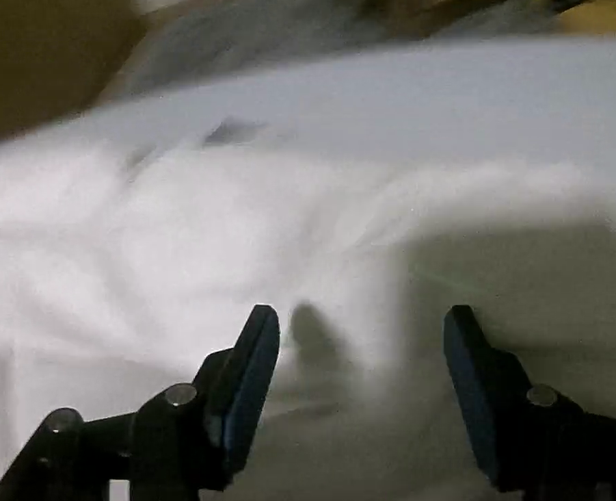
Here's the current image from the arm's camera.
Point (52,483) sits 6.0 centimeters from the camera.
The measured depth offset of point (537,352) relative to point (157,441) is 5.9 centimeters.
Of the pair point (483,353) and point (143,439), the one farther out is point (483,353).
